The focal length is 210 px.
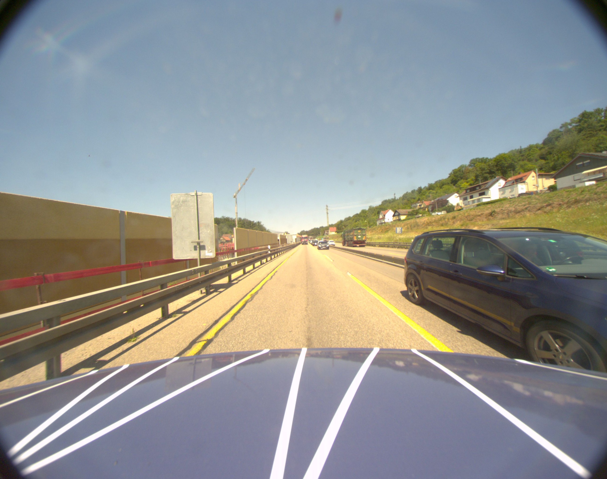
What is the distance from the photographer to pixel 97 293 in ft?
26.3

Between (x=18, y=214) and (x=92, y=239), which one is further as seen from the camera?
(x=92, y=239)

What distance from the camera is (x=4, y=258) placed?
221 inches

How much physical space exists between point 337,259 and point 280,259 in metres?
4.99

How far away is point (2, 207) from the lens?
5620mm

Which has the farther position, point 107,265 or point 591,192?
point 591,192

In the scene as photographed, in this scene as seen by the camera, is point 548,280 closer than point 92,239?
Yes

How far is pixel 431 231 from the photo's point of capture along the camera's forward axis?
6078 centimetres

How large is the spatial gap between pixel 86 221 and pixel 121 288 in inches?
119

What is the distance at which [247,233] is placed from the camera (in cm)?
2857

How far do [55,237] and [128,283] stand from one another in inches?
130

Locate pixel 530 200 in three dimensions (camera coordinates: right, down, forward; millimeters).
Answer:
(47755, -8832, 45084)

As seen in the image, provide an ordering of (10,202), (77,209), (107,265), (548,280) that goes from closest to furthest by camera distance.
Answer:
1. (548,280)
2. (10,202)
3. (77,209)
4. (107,265)

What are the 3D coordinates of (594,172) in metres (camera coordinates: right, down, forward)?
(64.77, -15.47, 47.59)

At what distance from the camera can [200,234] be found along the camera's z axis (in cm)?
651

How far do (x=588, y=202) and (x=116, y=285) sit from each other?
5726cm

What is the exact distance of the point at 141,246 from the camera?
10.3 metres

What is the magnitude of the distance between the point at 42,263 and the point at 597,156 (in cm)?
8666

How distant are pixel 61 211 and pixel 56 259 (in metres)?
1.58

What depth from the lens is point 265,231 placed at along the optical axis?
4111 cm

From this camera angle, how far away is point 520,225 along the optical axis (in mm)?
31187

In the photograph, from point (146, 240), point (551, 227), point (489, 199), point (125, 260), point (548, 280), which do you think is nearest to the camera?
point (548, 280)

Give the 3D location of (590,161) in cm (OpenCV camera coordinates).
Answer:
(6603, -1866, 4929)
